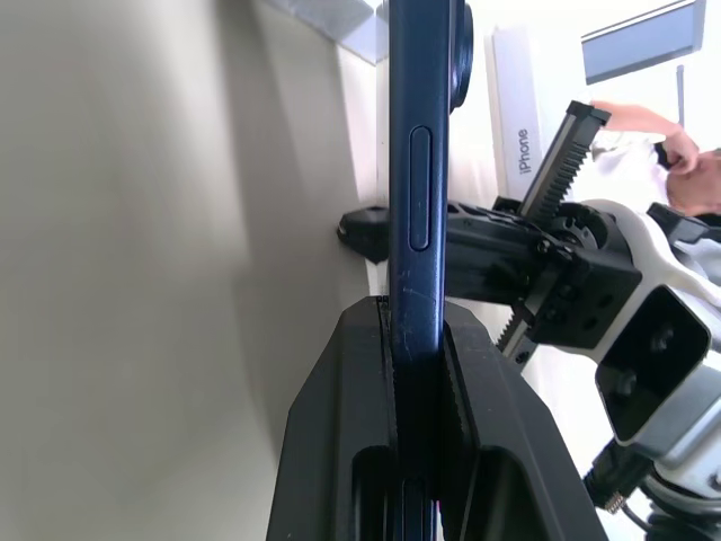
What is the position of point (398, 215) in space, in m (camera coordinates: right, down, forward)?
(0.006, -0.010, 0.076)

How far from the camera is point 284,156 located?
5.07 inches

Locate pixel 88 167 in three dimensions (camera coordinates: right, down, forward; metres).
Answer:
(-0.053, -0.021, 0.086)

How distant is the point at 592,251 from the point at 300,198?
0.103m

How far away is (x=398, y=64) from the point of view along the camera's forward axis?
0.075 meters

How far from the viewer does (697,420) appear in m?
0.122

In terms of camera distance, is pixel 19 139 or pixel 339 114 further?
pixel 339 114

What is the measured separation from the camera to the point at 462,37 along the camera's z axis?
0.307 feet

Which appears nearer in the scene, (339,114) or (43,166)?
(43,166)

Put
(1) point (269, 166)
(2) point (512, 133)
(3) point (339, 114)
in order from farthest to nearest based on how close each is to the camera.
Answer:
1. (2) point (512, 133)
2. (3) point (339, 114)
3. (1) point (269, 166)

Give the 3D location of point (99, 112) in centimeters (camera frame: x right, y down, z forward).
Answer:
(-5.3, -3.2, 8.8)

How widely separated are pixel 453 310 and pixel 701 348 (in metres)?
0.083

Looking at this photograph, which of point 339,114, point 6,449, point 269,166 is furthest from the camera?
point 339,114

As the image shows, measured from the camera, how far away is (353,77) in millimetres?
161

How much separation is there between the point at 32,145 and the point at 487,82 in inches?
10.60

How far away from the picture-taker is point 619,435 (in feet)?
0.444

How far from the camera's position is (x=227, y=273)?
10.8cm

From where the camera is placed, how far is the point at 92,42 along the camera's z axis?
3.47 inches

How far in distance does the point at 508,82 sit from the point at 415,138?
26.2 cm

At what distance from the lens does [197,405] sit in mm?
98

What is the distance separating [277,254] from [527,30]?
0.895ft

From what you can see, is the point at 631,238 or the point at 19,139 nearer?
the point at 19,139

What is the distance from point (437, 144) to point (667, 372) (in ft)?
0.346
